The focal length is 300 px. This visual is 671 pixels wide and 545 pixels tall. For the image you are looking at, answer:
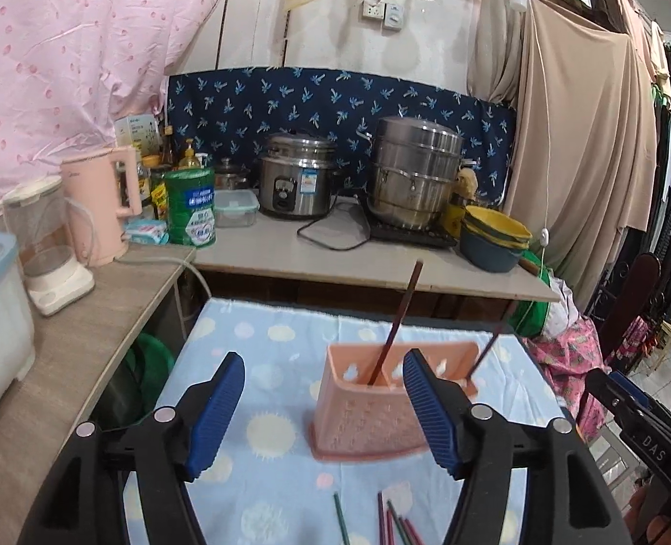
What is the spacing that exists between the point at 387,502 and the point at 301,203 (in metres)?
0.805

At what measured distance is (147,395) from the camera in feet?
1.880

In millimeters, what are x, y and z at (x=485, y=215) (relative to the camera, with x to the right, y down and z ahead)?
(507, -194, 901)

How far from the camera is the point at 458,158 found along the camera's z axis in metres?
0.784

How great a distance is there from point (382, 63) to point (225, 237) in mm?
952

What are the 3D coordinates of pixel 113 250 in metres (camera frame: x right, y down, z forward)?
(-0.487, -0.051, 0.519)

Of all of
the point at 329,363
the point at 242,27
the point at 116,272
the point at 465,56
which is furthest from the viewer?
the point at 465,56

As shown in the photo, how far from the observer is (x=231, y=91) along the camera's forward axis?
3.086 ft

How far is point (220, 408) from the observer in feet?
0.281

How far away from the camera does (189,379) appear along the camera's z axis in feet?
1.207

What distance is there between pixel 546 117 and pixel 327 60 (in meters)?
0.924

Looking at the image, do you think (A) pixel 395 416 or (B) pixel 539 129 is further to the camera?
(B) pixel 539 129

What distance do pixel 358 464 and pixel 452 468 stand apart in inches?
12.01

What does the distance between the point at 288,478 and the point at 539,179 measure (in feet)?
4.259

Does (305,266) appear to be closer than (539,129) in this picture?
Yes

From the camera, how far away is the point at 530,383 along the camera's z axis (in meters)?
0.459

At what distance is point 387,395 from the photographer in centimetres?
24.6

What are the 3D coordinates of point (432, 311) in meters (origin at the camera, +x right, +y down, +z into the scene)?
(0.306, 0.120, 0.895)

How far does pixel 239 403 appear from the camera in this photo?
35.3 cm

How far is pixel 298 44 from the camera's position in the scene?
0.943 meters

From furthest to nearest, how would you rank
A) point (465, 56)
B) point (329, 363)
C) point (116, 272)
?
point (465, 56) → point (116, 272) → point (329, 363)

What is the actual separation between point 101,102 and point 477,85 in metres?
1.431

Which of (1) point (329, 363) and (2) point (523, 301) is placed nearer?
(1) point (329, 363)
